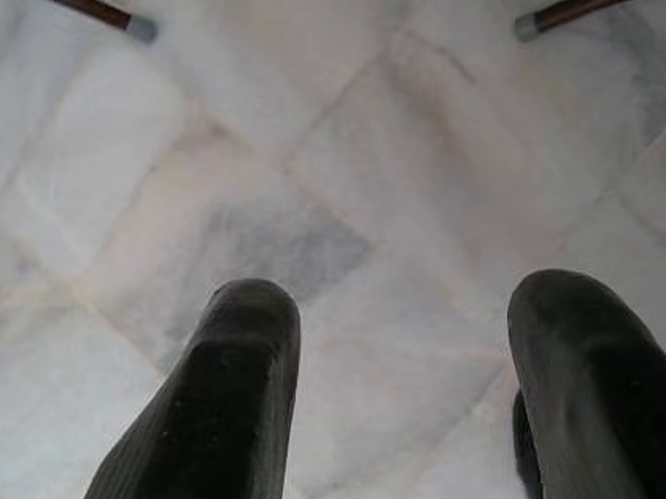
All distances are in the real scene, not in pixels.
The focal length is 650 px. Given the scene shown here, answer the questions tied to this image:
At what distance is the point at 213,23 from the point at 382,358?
41.4cm

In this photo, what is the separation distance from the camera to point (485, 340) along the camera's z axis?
2.105ft

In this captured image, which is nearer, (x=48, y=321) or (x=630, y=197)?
(x=630, y=197)

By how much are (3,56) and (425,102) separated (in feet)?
1.70

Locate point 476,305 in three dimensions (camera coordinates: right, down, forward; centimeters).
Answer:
(14.2, 5.7, 64.7)

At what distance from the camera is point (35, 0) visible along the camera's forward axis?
2.689ft

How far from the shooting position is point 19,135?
78.8 centimetres

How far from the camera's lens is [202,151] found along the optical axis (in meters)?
0.72

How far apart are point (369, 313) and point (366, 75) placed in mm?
251

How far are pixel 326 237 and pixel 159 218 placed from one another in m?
0.19

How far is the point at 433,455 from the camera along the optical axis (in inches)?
25.07

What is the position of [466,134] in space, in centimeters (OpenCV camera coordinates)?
(13.6, -11.7, 66.9)

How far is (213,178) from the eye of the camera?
71.8 centimetres

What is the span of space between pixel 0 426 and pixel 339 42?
0.56 meters

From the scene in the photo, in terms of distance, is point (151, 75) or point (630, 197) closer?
point (630, 197)

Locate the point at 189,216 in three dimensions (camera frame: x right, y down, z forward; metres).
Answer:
(-0.154, -0.034, 0.717)

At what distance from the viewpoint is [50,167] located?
0.77m

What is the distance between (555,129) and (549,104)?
0.03 meters

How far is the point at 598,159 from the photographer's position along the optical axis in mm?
641

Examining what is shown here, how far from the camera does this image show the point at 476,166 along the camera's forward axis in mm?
663

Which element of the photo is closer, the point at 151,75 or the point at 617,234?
the point at 617,234
